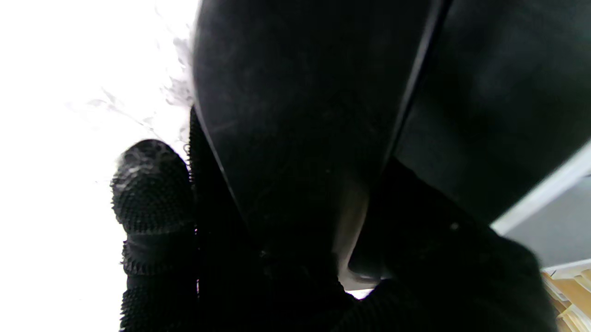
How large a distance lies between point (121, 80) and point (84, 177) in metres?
0.066

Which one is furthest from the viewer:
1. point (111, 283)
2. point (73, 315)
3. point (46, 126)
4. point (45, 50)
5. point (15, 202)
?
point (73, 315)

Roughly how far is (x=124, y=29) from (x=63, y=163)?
77mm

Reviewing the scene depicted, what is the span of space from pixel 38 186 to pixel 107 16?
104 millimetres

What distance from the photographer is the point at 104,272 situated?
0.217 metres

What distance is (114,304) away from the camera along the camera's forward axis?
286 millimetres

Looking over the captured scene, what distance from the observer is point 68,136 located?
10.7 centimetres

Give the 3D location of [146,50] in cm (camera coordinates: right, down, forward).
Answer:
(-4.9, -4.0, 8.5)

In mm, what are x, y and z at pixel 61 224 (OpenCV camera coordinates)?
(-141, 35, 154)

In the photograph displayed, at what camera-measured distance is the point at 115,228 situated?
167 mm

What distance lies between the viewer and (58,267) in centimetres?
19.7

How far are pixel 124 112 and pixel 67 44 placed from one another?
28 mm

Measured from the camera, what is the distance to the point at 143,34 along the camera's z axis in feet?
0.267

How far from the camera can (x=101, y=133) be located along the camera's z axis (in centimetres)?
10.8

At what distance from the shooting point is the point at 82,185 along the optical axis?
13.1 centimetres

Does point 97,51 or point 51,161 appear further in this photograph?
point 51,161

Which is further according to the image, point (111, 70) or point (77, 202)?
point (77, 202)

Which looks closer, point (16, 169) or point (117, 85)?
point (117, 85)

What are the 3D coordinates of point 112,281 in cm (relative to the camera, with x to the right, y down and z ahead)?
(-16.7, 10.7, 23.5)

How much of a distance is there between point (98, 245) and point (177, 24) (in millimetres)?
176

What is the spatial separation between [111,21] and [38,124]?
0.058 meters

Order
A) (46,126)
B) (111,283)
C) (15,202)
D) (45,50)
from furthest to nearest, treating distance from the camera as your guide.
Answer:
(111,283), (15,202), (46,126), (45,50)

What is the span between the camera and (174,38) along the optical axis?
84 mm
